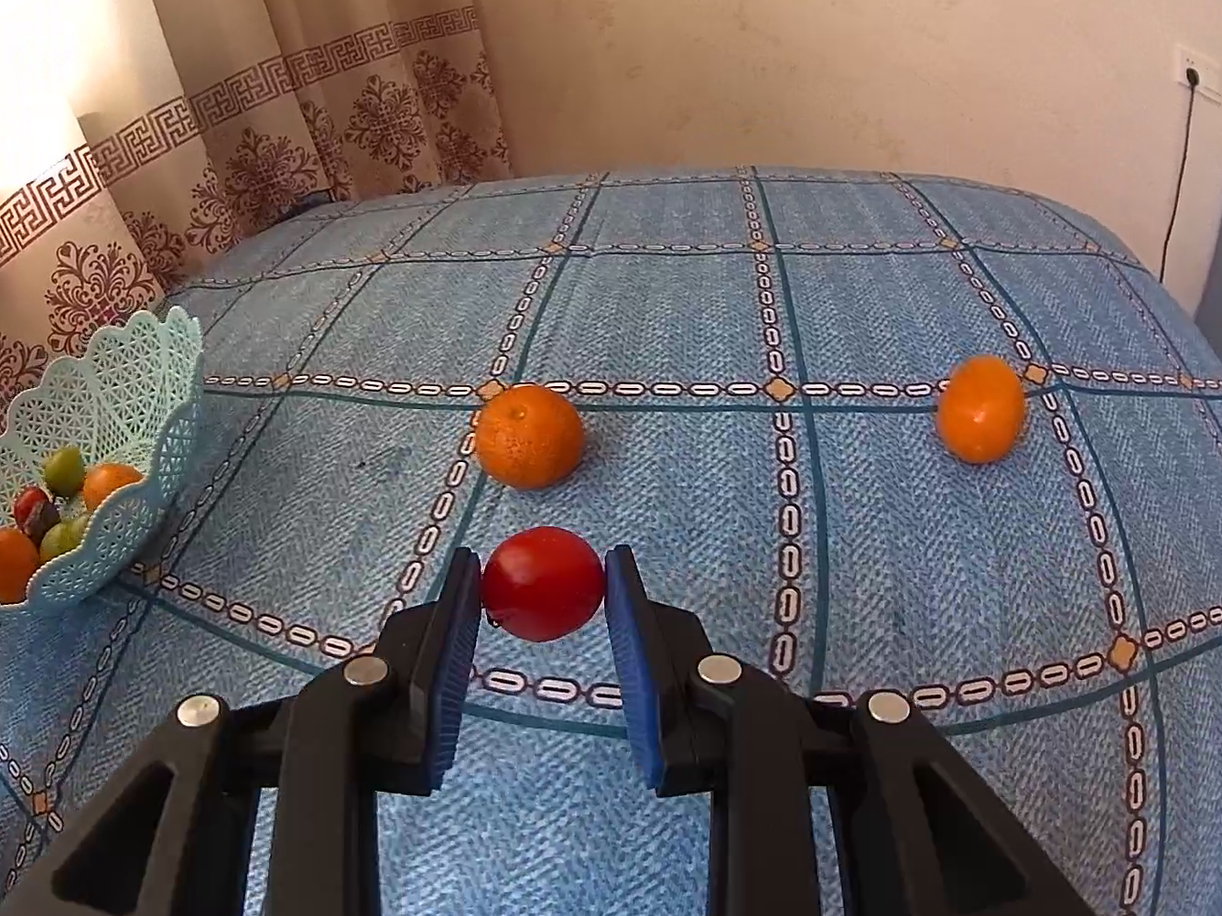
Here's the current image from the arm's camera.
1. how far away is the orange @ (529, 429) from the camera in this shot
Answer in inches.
The orange @ (529, 429) appears at a camera distance of 8 in.
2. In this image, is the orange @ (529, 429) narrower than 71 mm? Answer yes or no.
yes
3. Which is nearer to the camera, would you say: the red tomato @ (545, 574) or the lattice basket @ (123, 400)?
Between the red tomato @ (545, 574) and the lattice basket @ (123, 400), the one closer to the camera is the red tomato.
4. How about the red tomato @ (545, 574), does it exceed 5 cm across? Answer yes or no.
no
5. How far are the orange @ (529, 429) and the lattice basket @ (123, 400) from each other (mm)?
In the real scene, the orange @ (529, 429) and the lattice basket @ (123, 400) are separated by 282 mm, point to point.
